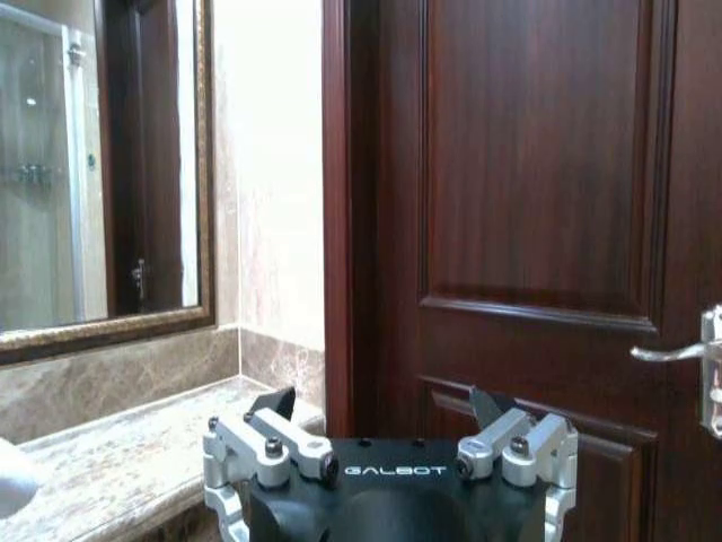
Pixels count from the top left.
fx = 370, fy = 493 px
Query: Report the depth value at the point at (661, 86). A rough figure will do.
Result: 22 inches.
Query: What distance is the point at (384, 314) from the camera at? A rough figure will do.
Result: 36 inches.
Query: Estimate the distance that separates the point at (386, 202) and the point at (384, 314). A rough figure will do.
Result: 8 inches.
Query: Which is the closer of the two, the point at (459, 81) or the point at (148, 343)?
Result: The point at (459, 81).
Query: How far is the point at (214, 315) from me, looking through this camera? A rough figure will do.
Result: 41 inches.
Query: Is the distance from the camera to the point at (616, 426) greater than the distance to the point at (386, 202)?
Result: No.
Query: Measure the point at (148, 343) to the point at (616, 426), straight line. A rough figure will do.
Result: 40 inches.
